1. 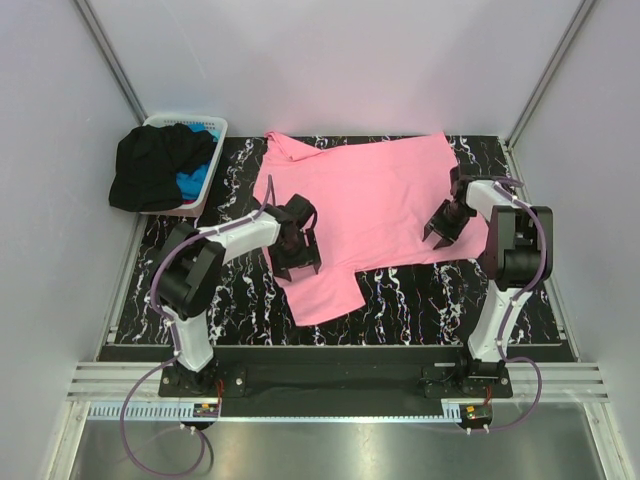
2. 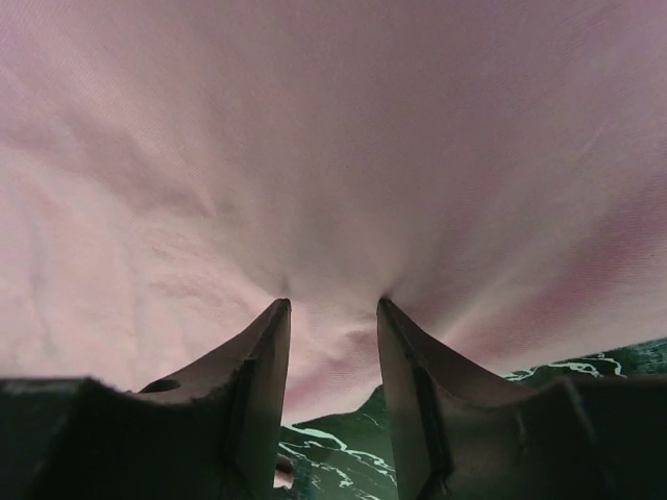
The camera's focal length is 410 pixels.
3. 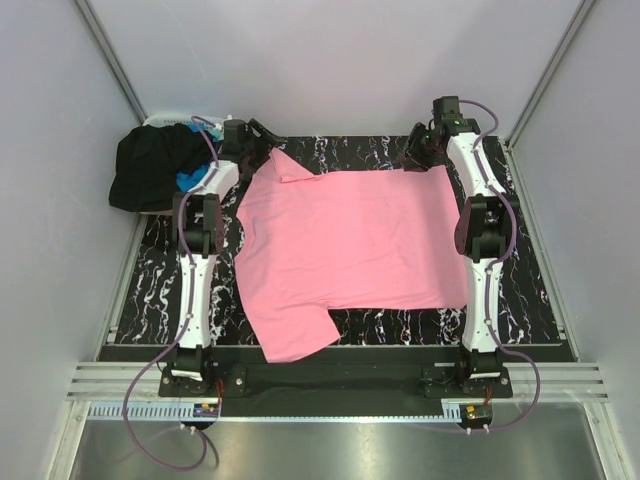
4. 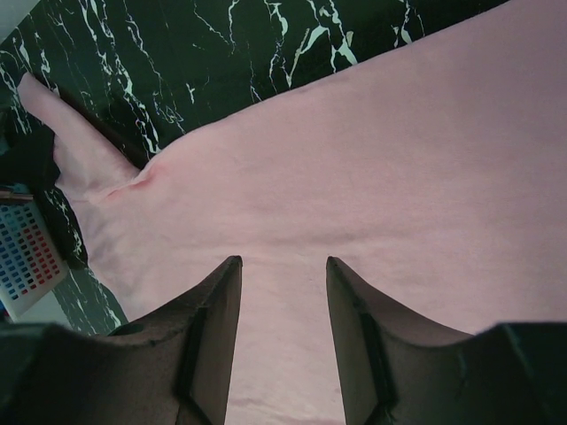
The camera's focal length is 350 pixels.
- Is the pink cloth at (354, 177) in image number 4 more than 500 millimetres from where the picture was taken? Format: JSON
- {"estimate": false}
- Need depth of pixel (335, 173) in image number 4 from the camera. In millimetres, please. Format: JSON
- {"estimate_mm": 235}
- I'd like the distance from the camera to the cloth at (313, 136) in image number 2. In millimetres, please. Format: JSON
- {"estimate_mm": 104}
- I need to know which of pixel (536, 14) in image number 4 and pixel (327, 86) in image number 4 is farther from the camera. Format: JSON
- {"estimate": "pixel (327, 86) in image number 4"}
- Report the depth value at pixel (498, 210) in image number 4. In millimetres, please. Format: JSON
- {"estimate_mm": 189}
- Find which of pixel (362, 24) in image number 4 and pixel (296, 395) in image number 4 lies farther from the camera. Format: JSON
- {"estimate": "pixel (296, 395) in image number 4"}
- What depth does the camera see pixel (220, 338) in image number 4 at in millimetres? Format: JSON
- {"estimate_mm": 101}
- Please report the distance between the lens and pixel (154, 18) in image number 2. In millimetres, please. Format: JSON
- {"estimate_mm": 90}
